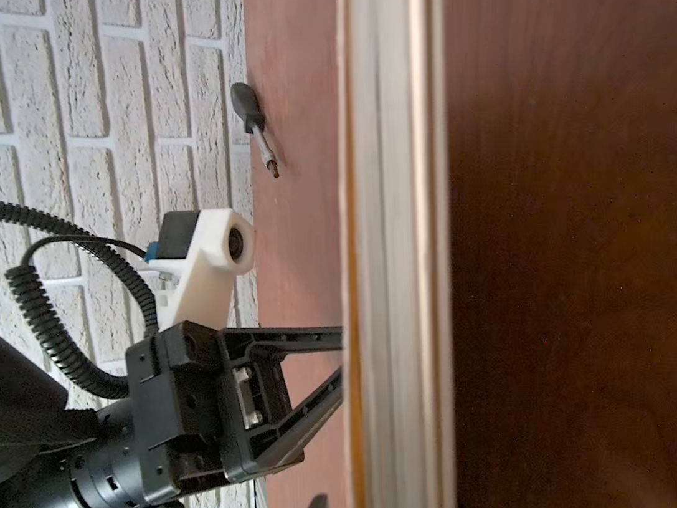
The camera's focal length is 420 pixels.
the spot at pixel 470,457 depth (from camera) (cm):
14.1
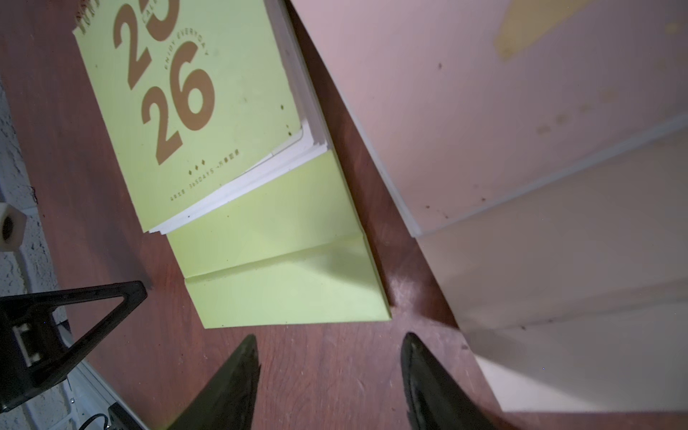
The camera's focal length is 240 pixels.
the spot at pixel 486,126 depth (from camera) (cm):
7.7
